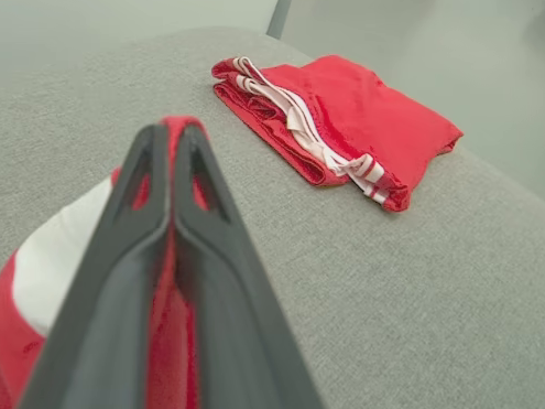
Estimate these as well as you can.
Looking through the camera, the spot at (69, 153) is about 37cm away.
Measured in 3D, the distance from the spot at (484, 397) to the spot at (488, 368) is 2cm.
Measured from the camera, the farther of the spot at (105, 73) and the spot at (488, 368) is the spot at (105, 73).
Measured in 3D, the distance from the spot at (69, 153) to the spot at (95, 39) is 54cm.
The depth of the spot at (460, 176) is 55cm.
